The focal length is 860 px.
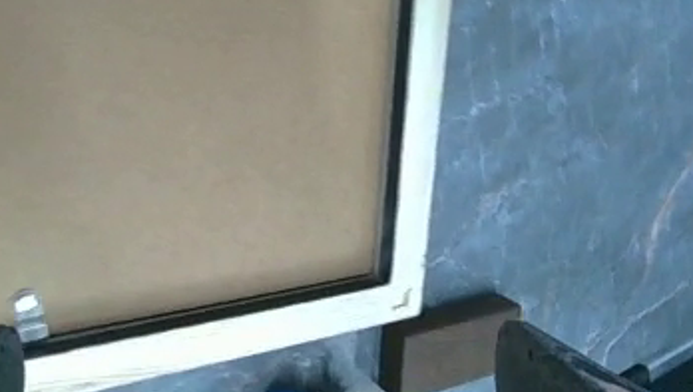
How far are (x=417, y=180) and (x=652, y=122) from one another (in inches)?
5.17

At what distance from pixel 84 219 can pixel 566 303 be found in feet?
0.765

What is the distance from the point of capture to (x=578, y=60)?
35.4 cm

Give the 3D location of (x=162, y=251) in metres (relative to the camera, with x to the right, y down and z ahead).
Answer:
(-0.059, 0.018, 0.268)

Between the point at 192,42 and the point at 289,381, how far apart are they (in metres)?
0.134

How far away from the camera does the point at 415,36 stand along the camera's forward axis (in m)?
0.298

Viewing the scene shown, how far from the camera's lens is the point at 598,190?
0.384 m

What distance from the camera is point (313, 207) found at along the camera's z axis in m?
0.300

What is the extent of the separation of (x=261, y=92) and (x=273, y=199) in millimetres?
38

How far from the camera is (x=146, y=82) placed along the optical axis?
244mm

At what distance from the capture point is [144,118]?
0.247 m

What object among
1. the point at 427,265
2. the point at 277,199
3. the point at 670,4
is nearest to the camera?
the point at 277,199

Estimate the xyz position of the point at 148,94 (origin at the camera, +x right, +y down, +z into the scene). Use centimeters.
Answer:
(-5.7, -2.9, 24.5)

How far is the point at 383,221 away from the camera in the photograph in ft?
1.051

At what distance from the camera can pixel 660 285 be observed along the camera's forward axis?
431 millimetres

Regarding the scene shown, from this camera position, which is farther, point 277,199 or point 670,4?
point 670,4

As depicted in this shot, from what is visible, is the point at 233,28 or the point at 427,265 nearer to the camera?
the point at 233,28

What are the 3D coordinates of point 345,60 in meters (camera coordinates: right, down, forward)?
(-0.001, -0.045, 0.290)

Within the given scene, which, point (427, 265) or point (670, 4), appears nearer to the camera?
point (427, 265)

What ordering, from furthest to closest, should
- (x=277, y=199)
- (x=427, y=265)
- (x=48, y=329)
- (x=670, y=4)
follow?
(x=670, y=4), (x=427, y=265), (x=277, y=199), (x=48, y=329)

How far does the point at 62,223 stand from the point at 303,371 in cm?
11.7

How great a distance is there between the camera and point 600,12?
1.158 ft

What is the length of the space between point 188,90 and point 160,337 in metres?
0.081
